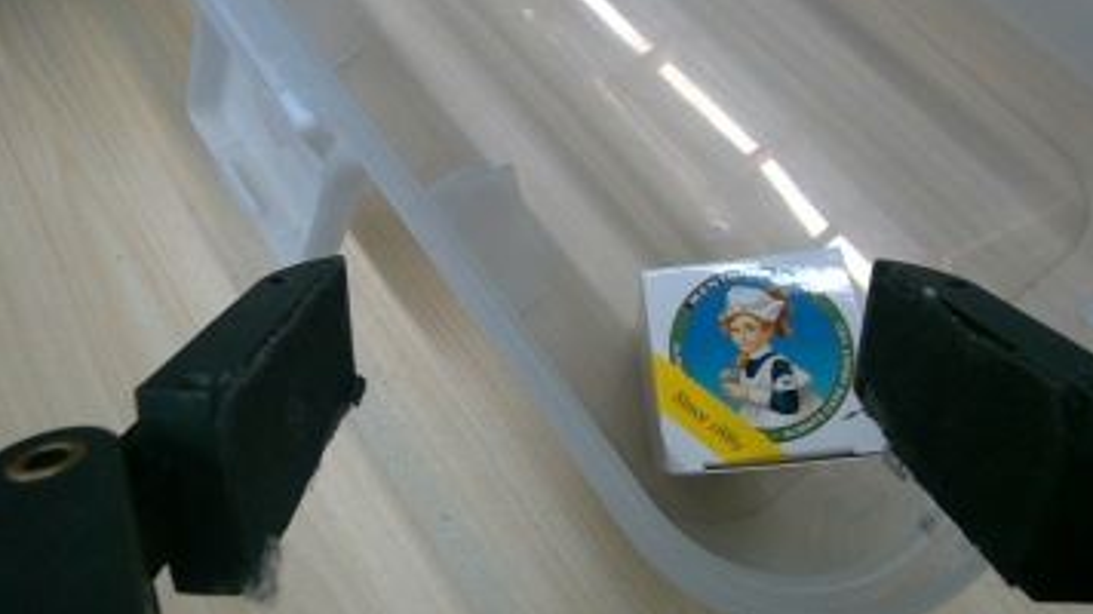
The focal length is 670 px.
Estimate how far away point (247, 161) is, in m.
0.186
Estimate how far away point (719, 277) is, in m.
0.149
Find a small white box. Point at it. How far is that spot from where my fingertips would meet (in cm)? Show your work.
Where the fingertips would meet: pixel (598, 293), depth ≈ 11.2 cm
Small white box: pixel (750, 320), depth ≈ 14.4 cm
Forward = object depth − fingertip depth = 14.4 − 11.2 = 3.2 cm
Right of the fingertips ≈ 3.6 cm
Down from the fingertips ≈ 0.8 cm
Total distance = √(forward² + right² + down²) = √(3.2² + 3.6² + 0.8²) = 4.9 cm
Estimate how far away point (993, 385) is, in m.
0.070
